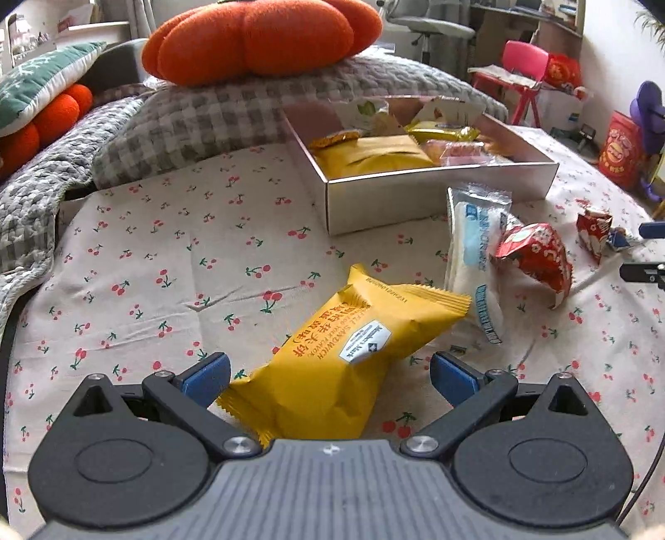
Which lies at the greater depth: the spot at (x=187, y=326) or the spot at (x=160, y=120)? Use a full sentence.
Of the spot at (x=187, y=326) and the spot at (x=160, y=120), the one sitting further away is the spot at (x=160, y=120).

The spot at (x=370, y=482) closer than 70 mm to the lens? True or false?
true

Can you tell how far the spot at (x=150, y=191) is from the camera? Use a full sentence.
From the viewpoint of this photo, the spot at (x=150, y=191) is 295 mm away.

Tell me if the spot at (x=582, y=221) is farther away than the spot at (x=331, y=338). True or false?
true

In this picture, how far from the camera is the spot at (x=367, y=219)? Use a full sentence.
The distance from the camera to the spot at (x=367, y=219) is 228 mm.

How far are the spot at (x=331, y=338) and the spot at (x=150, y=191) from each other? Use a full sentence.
The segment joining the spot at (x=331, y=338) and the spot at (x=150, y=191) has a length of 290 mm.

